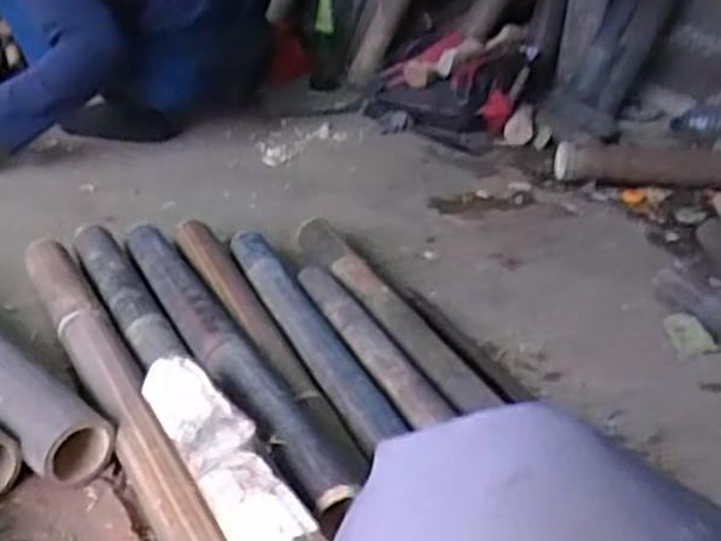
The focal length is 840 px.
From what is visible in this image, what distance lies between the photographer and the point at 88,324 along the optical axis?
0.983m

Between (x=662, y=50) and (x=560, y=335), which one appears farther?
(x=662, y=50)

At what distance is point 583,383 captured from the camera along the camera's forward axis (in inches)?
40.30

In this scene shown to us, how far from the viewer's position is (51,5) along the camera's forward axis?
55.88 inches

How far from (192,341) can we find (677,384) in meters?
0.584

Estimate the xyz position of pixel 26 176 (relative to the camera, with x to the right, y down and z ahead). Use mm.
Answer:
(-554, -155, 1412)

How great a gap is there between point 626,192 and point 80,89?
0.983 metres

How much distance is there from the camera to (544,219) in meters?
1.373

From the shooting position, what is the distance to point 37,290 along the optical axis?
109.1 centimetres

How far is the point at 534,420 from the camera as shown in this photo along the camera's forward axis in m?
0.214

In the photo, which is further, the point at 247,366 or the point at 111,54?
the point at 111,54

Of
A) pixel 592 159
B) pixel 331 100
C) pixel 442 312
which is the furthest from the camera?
pixel 331 100

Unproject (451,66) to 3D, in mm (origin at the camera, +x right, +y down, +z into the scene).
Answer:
(177, -399, 1659)

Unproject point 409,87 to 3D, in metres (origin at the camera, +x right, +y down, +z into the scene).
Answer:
(0.099, -0.368, 1.712)

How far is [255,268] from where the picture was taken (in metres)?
1.135

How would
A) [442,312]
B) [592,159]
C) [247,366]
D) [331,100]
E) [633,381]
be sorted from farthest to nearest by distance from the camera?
[331,100] > [592,159] > [442,312] > [633,381] > [247,366]

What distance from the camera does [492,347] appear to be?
1.080 metres

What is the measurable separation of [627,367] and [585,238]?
0.332 metres

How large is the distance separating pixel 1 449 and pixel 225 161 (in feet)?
2.724

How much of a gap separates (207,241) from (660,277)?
64.0 centimetres

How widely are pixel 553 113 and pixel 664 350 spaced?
0.659 metres

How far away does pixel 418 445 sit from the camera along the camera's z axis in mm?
221

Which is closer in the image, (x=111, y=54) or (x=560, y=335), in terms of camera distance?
(x=560, y=335)
